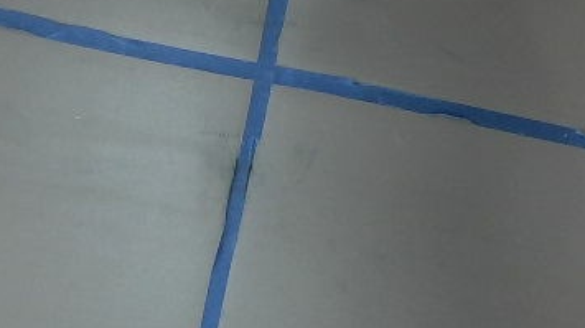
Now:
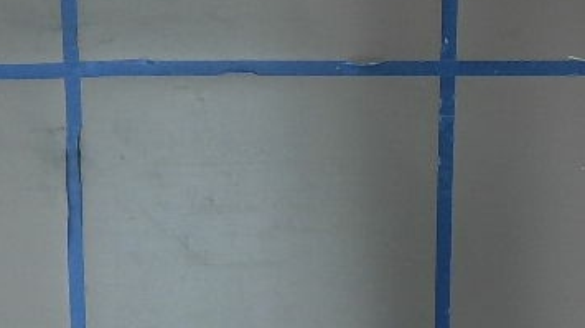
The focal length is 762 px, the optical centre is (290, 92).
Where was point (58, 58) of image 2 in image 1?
[252, 56]
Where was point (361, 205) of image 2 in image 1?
[548, 287]
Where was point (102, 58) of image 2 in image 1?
[303, 67]
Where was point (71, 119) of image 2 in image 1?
[250, 128]
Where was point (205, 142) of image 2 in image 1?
[394, 185]
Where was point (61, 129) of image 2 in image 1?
[236, 136]
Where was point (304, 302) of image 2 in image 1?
out of view
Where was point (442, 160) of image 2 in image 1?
out of view
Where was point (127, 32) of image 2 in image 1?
[338, 44]
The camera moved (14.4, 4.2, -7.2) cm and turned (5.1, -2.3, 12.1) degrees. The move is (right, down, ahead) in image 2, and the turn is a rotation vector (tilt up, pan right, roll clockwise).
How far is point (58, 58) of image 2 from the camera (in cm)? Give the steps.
In image 1: (252, 56)
Lens distortion: small
Corrected for the turn = (252, 56) rotated by (-5.1, 2.3, -12.1) degrees = (283, 129)
Parallax in x = 283 - 58 = 225 px
Pixels from centre = 283 - 290 = -7 px
Depth = (focal length · move right - pixels from centre · move ahead) / parallax = (762 · 14.4 - (-7) · (-7.2)) / 225 = (10972.8 - 50.4) / 225 = 10922.4 / 225 = 48.5 cm
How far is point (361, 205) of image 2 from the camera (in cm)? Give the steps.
In image 1: (548, 287)
Lens distortion: small
Corrected for the turn = (548, 287) rotated by (-5.1, 2.3, -12.1) degrees = (633, 299)
Parallax in x = 633 - 361 = 272 px
Pixels from centre = 633 - 290 = 343 px
Depth = (focal length · move right - pixels from centre · move ahead) / parallax = (762 · 14.4 - 343 · (-7.2)) / 272 = (10972.8 - (-2469.6)) / 272 = 13442.4 / 272 = 49.4 cm
